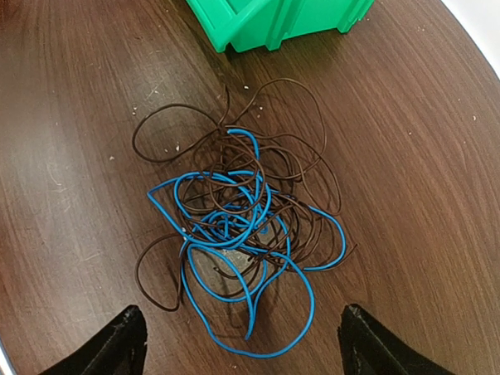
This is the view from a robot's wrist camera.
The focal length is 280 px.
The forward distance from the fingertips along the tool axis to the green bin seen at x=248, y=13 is 141mm.
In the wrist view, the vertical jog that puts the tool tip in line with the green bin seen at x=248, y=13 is 119mm up.
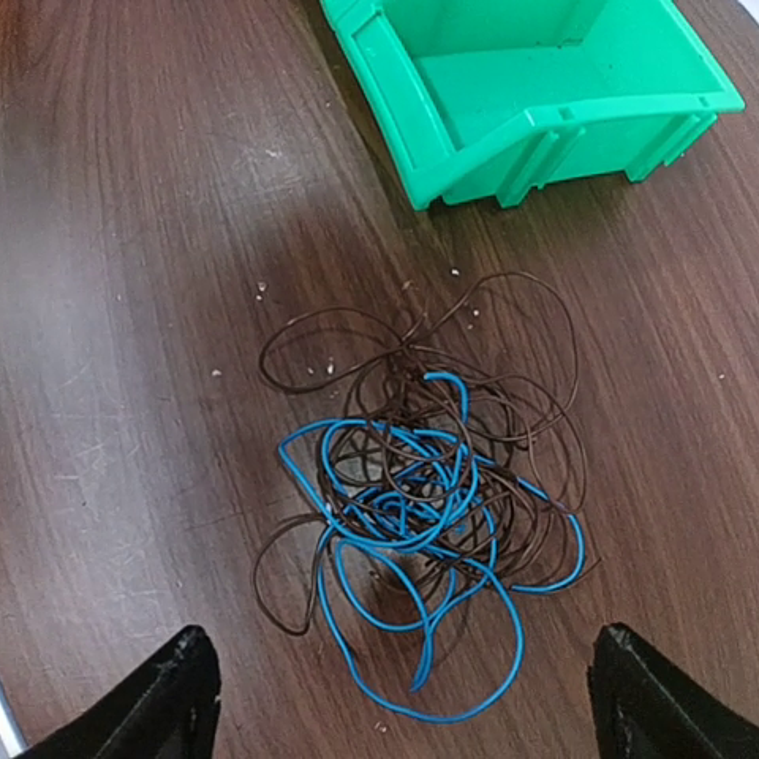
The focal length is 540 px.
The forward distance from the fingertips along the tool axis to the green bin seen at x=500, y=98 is 256mm.
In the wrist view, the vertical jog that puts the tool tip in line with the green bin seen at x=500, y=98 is 122mm up.
